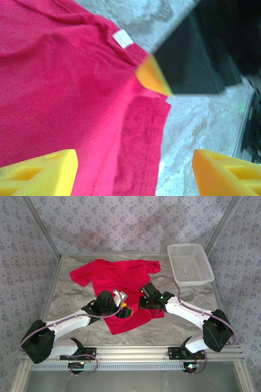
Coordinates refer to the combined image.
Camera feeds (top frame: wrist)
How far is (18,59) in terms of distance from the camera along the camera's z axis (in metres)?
0.20

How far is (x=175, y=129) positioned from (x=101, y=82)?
0.14 m

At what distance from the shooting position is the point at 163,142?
243 mm

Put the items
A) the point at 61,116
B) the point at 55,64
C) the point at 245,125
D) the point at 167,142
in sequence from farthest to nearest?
the point at 245,125
the point at 167,142
the point at 55,64
the point at 61,116

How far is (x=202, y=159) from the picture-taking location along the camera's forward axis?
0.267 ft

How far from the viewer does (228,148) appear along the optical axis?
293 mm

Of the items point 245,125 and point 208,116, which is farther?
point 245,125

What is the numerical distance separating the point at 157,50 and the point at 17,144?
0.17m

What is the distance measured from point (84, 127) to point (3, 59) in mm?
125

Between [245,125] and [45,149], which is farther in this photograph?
[245,125]

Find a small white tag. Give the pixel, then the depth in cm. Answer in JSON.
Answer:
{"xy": [122, 38], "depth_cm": 28.4}

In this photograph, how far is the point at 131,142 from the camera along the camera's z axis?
0.727 feet

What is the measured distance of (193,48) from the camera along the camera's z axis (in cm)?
9.8

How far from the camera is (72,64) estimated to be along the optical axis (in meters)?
0.23

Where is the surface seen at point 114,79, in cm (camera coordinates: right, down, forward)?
(-2.7, -2.9, 24.7)

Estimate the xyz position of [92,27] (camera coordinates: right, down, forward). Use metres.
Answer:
(-0.066, -0.117, 0.263)

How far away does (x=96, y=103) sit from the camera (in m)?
0.22
